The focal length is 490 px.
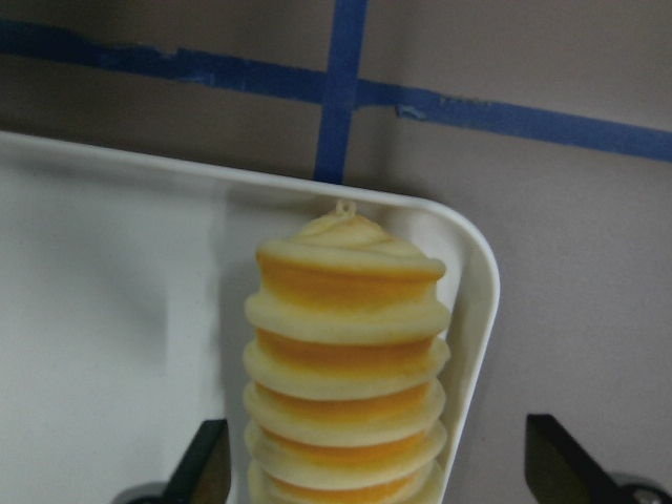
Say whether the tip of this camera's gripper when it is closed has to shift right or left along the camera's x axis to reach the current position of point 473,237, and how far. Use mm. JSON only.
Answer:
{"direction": "right", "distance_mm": 32}

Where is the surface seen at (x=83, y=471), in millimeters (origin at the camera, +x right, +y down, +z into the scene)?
(-100, 87, 191)

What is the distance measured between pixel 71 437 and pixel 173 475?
98 millimetres

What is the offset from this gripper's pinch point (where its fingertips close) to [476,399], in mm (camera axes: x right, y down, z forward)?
(42, 0, 31)

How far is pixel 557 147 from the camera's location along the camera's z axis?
0.164 m

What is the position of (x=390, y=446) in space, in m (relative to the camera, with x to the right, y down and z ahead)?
(0.016, 0.058, 0.146)

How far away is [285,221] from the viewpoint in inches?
6.49

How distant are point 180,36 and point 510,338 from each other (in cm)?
15.4

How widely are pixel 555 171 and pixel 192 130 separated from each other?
0.399 feet

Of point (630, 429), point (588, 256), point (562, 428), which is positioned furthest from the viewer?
point (630, 429)

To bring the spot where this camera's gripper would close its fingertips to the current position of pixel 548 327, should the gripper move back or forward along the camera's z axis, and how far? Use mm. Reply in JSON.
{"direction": "forward", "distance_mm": 23}

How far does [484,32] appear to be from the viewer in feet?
0.499

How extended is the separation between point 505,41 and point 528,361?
0.378ft

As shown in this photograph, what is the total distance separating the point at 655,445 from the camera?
202mm

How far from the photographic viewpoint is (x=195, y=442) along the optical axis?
130 millimetres

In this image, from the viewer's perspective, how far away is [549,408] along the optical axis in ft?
0.636

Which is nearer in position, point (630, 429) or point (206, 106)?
point (206, 106)

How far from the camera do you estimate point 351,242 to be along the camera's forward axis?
5.49 inches

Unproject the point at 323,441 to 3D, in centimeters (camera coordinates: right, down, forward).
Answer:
(-0.4, 5.4, 14.0)

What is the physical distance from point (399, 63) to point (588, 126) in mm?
67

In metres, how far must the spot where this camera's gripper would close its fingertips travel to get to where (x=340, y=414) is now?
0.026

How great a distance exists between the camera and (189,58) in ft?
0.494

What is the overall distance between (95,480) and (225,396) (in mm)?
65

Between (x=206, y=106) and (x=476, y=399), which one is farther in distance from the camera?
(x=476, y=399)

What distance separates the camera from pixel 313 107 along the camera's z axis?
15.7 cm

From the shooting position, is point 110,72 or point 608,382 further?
point 608,382

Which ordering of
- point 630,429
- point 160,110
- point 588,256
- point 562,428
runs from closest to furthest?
point 562,428
point 160,110
point 588,256
point 630,429
